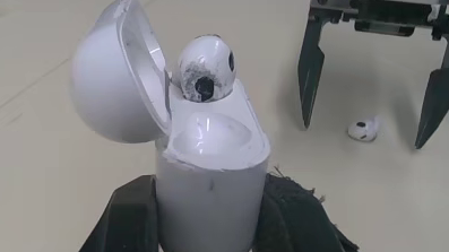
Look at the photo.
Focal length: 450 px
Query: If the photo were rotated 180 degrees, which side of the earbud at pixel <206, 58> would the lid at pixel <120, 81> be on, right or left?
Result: right
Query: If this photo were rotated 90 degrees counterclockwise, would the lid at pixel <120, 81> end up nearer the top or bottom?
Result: bottom
